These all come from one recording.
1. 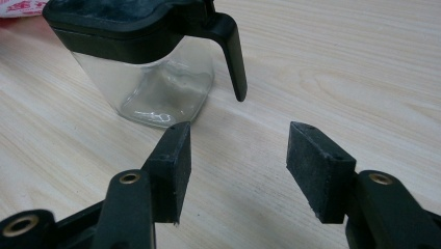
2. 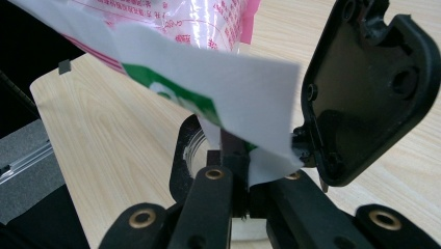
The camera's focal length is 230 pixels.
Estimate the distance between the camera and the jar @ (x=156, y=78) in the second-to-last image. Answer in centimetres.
From where the picture was taken, the jar @ (x=156, y=78) in the second-to-last image is about 21.1 centimetres away.
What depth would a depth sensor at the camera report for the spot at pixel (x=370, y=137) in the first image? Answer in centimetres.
The estimated depth of the spot at pixel (x=370, y=137) in the first image from the camera is 15.4 centimetres.
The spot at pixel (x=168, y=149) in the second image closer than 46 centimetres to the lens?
Yes.
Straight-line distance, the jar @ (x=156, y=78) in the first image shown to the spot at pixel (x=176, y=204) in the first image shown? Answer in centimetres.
The distance separating the jar @ (x=156, y=78) in the first image shown and the spot at pixel (x=176, y=204) in the first image shown is roughly 16.2 centimetres.
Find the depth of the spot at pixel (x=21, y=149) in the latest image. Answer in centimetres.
The photo places the spot at pixel (x=21, y=149) in the latest image at a depth of 119.6 centimetres.
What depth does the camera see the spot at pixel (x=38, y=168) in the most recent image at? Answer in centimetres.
Looking through the camera, the spot at pixel (x=38, y=168) in the most recent image is about 109.3 centimetres away.
